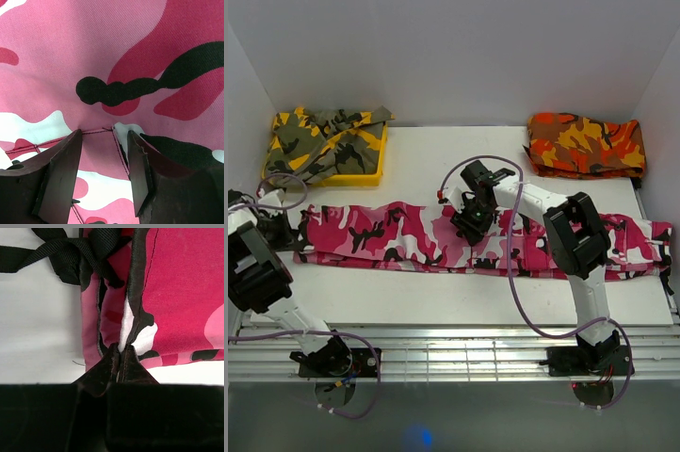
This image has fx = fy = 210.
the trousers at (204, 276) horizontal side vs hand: right
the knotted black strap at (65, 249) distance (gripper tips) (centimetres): 7.7
